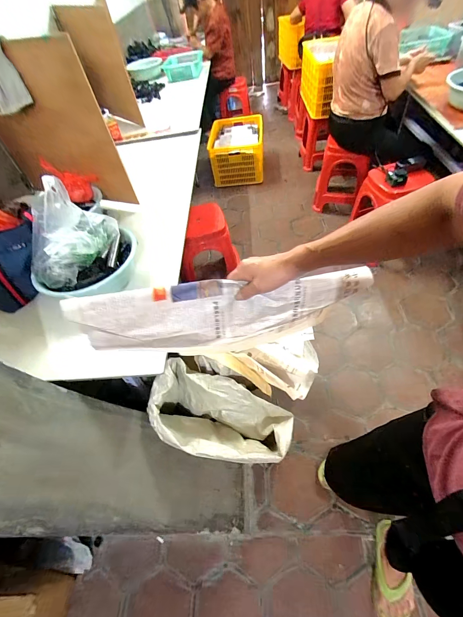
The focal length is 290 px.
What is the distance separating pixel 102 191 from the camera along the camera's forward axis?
1.122 m

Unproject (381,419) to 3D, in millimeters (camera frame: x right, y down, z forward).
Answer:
(596, 440, 1130)

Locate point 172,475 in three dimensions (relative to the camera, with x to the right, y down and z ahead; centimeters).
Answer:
(-15.8, 44.8, 76.4)

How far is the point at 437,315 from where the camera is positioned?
1.391 meters

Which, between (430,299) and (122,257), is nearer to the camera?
(122,257)

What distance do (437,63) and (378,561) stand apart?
2.125m

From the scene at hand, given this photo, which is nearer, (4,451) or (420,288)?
(4,451)

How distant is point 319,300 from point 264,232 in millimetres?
1622

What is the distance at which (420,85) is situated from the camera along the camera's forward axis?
134.3 cm

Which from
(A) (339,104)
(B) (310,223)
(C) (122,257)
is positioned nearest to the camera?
(C) (122,257)

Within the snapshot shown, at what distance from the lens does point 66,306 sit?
42.9cm

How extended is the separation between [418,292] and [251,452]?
1.394 meters

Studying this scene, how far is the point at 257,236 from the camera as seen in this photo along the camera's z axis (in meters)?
2.063

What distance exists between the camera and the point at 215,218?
4.658ft

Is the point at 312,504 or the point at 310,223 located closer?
the point at 312,504

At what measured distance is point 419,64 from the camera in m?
1.356

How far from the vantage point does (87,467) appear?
25.46 inches

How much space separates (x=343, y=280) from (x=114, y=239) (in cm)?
64.8

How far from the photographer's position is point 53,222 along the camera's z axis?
2.169 ft

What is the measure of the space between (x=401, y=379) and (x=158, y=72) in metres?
2.706

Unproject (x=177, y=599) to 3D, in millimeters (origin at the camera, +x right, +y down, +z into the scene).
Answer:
(-168, 911, 888)

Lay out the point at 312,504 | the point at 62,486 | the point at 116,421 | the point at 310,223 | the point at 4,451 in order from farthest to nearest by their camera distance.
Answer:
the point at 310,223 > the point at 312,504 > the point at 116,421 > the point at 62,486 > the point at 4,451

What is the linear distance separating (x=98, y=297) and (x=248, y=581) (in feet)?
3.441
